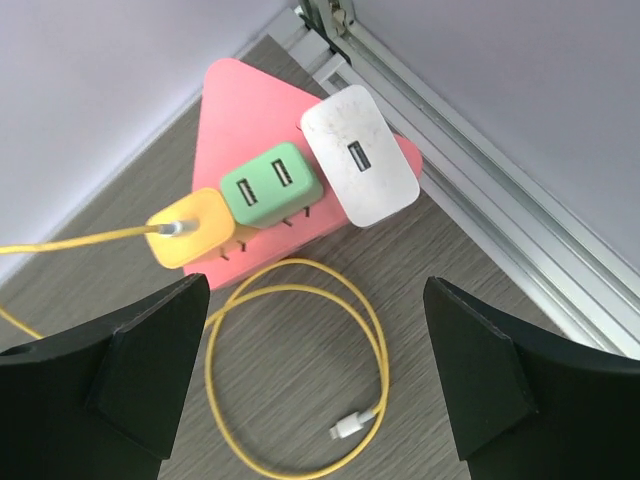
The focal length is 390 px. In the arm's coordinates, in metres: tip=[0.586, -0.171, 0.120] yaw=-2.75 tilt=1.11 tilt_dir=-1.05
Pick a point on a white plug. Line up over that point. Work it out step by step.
White plug: pixel (361, 159)
Where the gripper would land: (353, 301)
Gap right in the picture ~ 0.019 m
Gap up in the picture ~ 0.052 m
Picture right, in the arm's axes = (cos(yaw), sin(yaw)) = (cos(-2.75), sin(-2.75)) = (-0.924, -0.382)
Picture up, in the arm's axes = (-sin(yaw), cos(yaw)) = (0.382, -0.924)
Move = gap right * picture right + gap up * picture up = 0.019 * (-0.924, -0.382) + 0.052 * (0.382, -0.924) = (0.002, -0.055) m
Goal = tip + move = (0.586, -0.171) + (0.002, -0.055) = (0.588, -0.226) m
Distance to move = sqrt(0.002**2 + (-0.055)**2) = 0.055 m
Lined up before the move (within 0.02 m)? 0.055 >= 0.02, so no
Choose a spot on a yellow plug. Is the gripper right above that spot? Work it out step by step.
Yellow plug: pixel (214, 234)
Where the gripper would land: (353, 301)
Gap right in the picture ~ -0.051 m
Gap up in the picture ~ 0.026 m
Picture right, in the arm's axes = (cos(yaw), sin(yaw)) = (cos(-2.75), sin(-2.75)) = (-0.924, -0.382)
Picture up, in the arm's axes = (-sin(yaw), cos(yaw)) = (0.382, -0.924)
Move = gap right * picture right + gap up * picture up = -0.051 * (-0.924, -0.382) + 0.026 * (0.382, -0.924) = (0.057, -0.005) m
Goal = tip + move = (0.586, -0.171) + (0.057, -0.005) = (0.643, -0.176) m
Distance to move = sqrt(0.057**2 + (-0.005)**2) = 0.057 m
Lined up (within 0.02 m)? 0.057 >= 0.02, so no
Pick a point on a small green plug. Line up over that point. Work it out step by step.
Small green plug: pixel (276, 184)
Where the gripper would land: (353, 301)
Gap right in the picture ~ -0.019 m
Gap up in the picture ~ 0.046 m
Picture right, in the arm's axes = (cos(yaw), sin(yaw)) = (cos(-2.75), sin(-2.75)) = (-0.924, -0.382)
Picture up, in the arm's axes = (-sin(yaw), cos(yaw)) = (0.382, -0.924)
Move = gap right * picture right + gap up * picture up = -0.019 * (-0.924, -0.382) + 0.046 * (0.382, -0.924) = (0.035, -0.035) m
Goal = tip + move = (0.586, -0.171) + (0.035, -0.035) = (0.621, -0.206) m
Distance to move = sqrt(0.035**2 + (-0.035)**2) = 0.049 m
Lined up before the move (within 0.02 m)? 0.049 >= 0.02, so no
